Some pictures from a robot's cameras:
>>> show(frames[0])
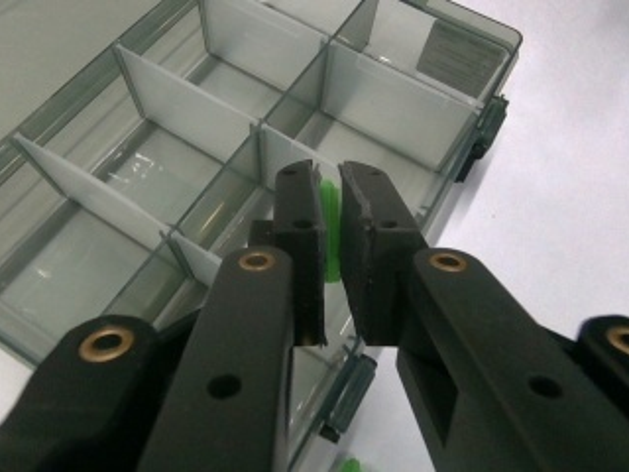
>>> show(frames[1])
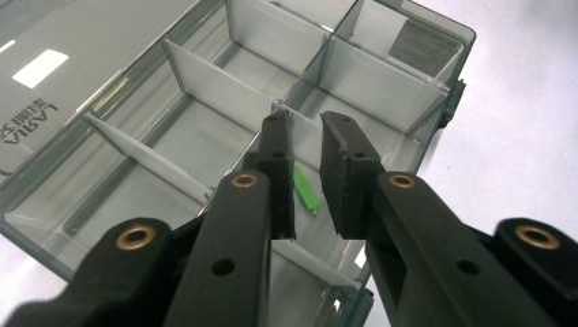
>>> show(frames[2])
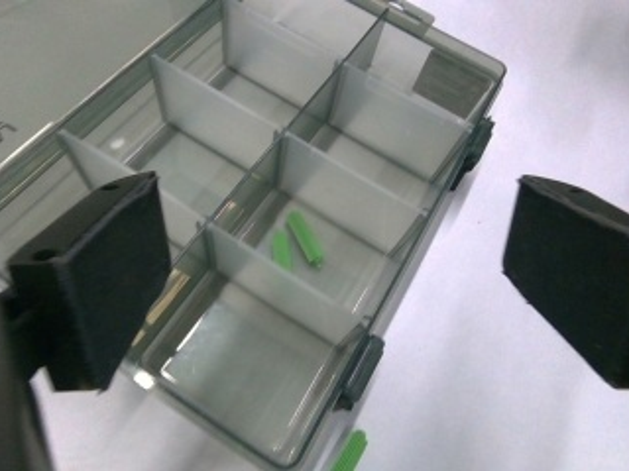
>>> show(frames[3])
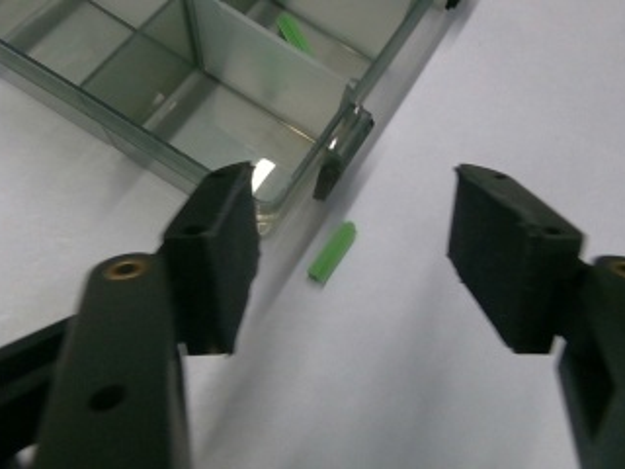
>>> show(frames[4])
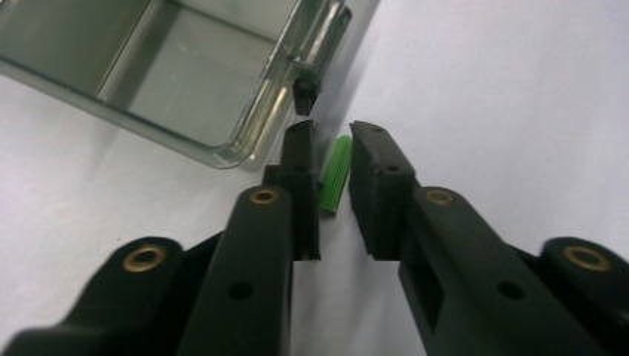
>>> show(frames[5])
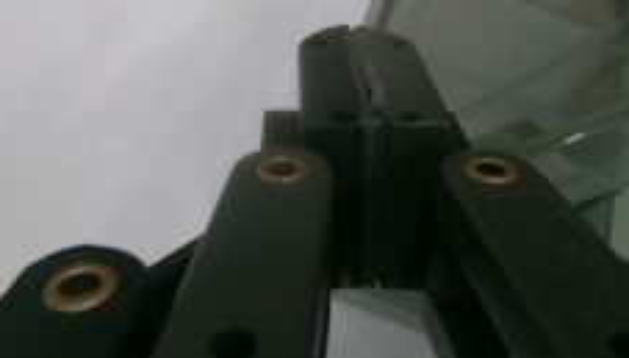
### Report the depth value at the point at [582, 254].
About 2.6 inches

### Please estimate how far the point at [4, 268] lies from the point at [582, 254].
About 6.2 inches

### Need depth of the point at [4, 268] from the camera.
About 6.7 inches

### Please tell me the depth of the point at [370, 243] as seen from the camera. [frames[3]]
About 6.3 inches

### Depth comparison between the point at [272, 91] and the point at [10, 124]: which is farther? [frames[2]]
The point at [272, 91]

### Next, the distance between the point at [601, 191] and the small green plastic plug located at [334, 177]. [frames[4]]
About 3.6 inches

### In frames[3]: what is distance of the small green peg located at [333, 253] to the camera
About 6.0 inches

